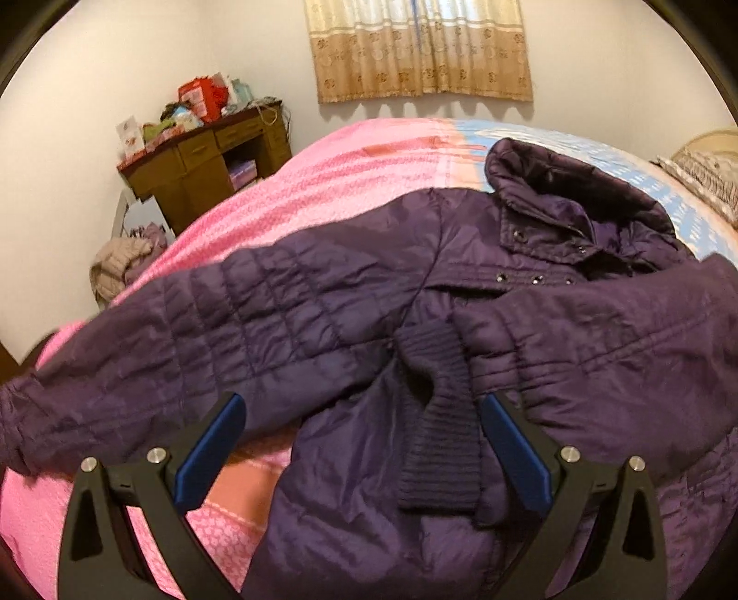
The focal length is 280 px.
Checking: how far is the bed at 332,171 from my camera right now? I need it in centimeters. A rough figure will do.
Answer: 39 cm from the camera.
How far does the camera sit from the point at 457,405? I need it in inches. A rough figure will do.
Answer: Roughly 4 in.
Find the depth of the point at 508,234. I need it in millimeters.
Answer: The depth is 181 mm.
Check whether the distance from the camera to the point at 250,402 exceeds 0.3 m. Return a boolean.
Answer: false
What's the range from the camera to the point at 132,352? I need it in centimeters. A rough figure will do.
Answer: Looks like 13 cm.
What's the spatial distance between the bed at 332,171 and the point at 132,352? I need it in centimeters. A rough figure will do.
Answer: Around 36 cm.
